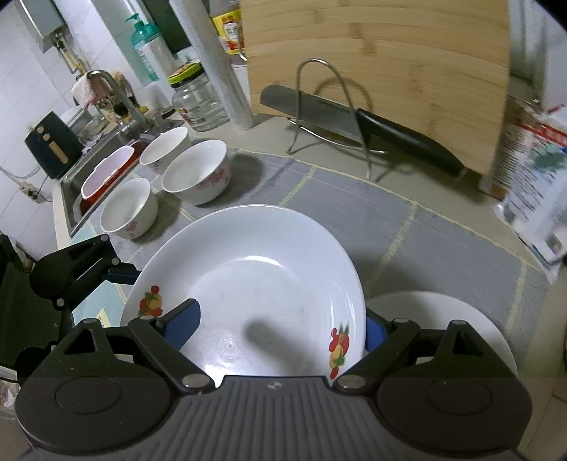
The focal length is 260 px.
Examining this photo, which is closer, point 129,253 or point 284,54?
point 284,54

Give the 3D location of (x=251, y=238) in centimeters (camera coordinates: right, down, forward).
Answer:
(-1.5, -0.2, 17.5)

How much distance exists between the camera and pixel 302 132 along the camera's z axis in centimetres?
40.7

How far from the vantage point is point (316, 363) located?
4.97 inches

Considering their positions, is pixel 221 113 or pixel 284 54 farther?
pixel 221 113

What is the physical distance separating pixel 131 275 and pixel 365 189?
0.859ft

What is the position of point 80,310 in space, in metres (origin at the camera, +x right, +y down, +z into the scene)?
(-0.318, 0.114, 0.336)

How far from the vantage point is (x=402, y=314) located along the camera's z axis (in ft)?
0.630

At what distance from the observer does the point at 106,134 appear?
94.3cm

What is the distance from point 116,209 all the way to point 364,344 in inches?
17.21

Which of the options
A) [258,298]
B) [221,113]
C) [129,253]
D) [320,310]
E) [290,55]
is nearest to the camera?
[320,310]

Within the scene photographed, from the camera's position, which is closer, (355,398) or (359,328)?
(355,398)

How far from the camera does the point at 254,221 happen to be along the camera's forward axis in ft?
0.558

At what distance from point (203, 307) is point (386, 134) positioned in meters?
0.235

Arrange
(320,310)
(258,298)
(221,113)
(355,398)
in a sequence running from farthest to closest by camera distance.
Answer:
(221,113) → (258,298) → (320,310) → (355,398)

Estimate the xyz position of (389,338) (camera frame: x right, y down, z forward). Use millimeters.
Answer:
(37, 31, 76)

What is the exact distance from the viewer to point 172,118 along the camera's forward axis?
0.676m

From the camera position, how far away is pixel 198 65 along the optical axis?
440 millimetres

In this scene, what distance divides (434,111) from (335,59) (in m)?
0.126

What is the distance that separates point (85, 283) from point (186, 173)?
26.1 cm

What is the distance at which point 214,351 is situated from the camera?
6.03 inches

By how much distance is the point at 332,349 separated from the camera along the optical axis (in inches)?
4.80

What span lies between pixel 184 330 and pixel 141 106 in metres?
1.114
